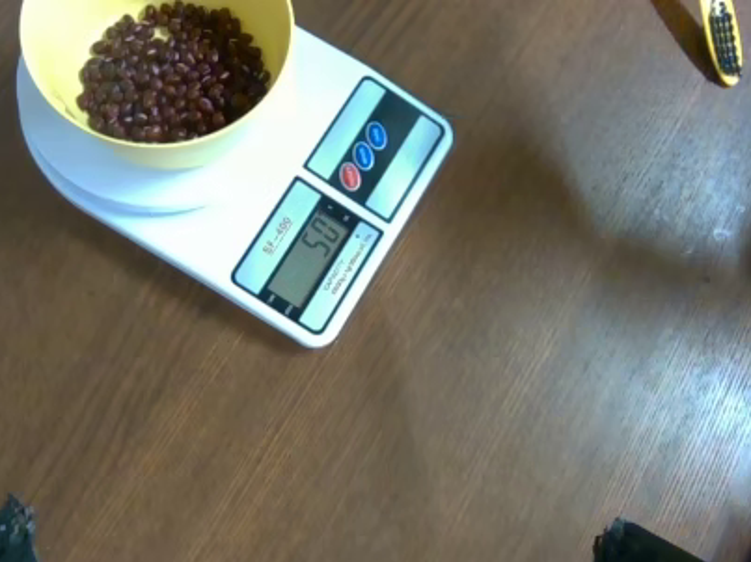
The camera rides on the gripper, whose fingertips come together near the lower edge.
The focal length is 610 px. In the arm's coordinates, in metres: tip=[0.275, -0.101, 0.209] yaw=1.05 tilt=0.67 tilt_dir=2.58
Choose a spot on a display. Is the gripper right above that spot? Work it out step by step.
Display: pixel (319, 240)
Spot straight below the gripper: (305, 493)
Offset right in the image ≈ 0.005 m
Offset up in the image ≈ 0.131 m
Image right, in the arm's axes = (cos(yaw), sin(yaw)) = (cos(1.05), sin(1.05)) = (0.498, 0.867)
Image up, in the arm's axes = (-sin(yaw), cos(yaw)) = (-0.867, 0.498)
Move = offset right × image right + offset up × image up = 0.005 × (0.498, 0.867) + 0.131 × (-0.867, 0.498) = (-0.111, 0.070) m
New position = tip + move = (0.275, -0.101) + (-0.111, 0.070) = (0.164, -0.031) m
Distance to move = √((-0.111)² + 0.070²) = 0.131 m
Lined up (within 0.02 m)? 0.131 ≥ 0.02, so no
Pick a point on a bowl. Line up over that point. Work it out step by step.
Bowl: pixel (51, 43)
Spot straight below the gripper: (305, 493)
Offset right in the image ≈ -0.120 m
Offset up in the image ≈ 0.202 m
Image right, in the arm's axes = (cos(yaw), sin(yaw)) = (cos(1.05), sin(1.05)) = (0.498, 0.867)
Image up, in the arm's axes = (-sin(yaw), cos(yaw)) = (-0.867, 0.498)
Move = offset right × image right + offset up × image up = -0.120 × (0.498, 0.867) + 0.202 × (-0.867, 0.498) = (-0.235, -0.003) m
New position = tip + move = (0.275, -0.101) + (-0.235, -0.003) = (0.040, -0.104) m
Distance to move = √((-0.235)² + (-0.003)²) = 0.235 m
Already lined up (within 0.02 m)? 0.235 ≥ 0.02, so no
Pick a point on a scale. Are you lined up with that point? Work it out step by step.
Scale: pixel (274, 222)
Spot straight below the gripper: (305, 493)
Offset right in the image ≈ -0.019 m
Offset up in the image ≈ 0.139 m
Image right, in the arm's axes = (cos(yaw), sin(yaw)) = (cos(1.05), sin(1.05)) = (0.498, 0.867)
Image up, in the arm's axes = (-sin(yaw), cos(yaw)) = (-0.867, 0.498)
Move = offset right × image right + offset up × image up = -0.019 × (0.498, 0.867) + 0.139 × (-0.867, 0.498) = (-0.130, 0.053) m
New position = tip + move = (0.275, -0.101) + (-0.130, 0.053) = (0.145, -0.048) m
Distance to move = √((-0.130)² + 0.053²) = 0.140 m
Lined up (within 0.02 m)? 0.140 ≥ 0.02, so no
